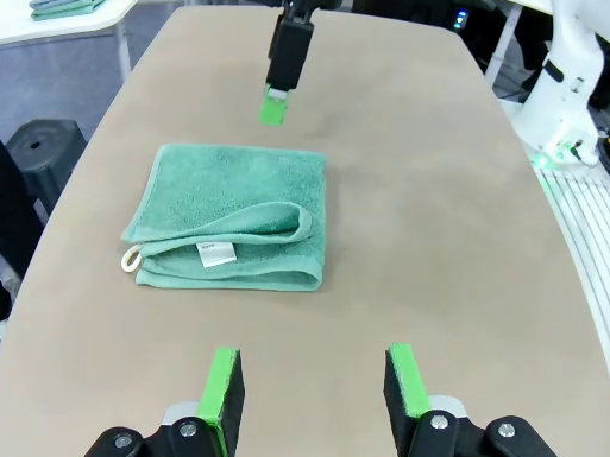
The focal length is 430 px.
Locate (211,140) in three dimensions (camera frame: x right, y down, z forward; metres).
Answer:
(-0.115, -0.109, 0.515)

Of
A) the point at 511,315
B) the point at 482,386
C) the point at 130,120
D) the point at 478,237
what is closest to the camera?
the point at 482,386

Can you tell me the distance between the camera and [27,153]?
1143 mm

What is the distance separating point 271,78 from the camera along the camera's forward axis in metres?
0.365

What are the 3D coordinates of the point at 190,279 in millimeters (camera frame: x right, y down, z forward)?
(-104, 46, 382)

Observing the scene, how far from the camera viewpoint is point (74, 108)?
2.012 m

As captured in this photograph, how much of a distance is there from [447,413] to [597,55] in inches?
32.78

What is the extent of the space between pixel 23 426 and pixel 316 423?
24.5cm

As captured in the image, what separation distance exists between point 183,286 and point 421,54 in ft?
2.008

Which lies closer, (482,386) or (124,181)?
(482,386)

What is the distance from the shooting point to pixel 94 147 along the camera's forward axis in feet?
1.627

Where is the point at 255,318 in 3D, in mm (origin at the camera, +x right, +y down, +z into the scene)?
(-43, 78, 365)

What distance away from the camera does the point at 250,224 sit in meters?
0.400

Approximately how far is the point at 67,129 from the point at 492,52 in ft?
6.470

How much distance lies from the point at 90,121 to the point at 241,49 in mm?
1610

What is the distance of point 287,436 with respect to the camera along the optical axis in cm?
30.1

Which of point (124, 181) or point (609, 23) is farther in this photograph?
point (609, 23)

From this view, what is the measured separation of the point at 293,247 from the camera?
0.399 m

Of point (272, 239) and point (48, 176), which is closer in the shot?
point (272, 239)

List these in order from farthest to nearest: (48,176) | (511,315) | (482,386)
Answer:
(48,176), (511,315), (482,386)

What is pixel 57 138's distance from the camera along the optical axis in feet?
3.916

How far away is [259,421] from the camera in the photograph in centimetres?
30.6

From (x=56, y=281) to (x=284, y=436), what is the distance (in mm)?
258
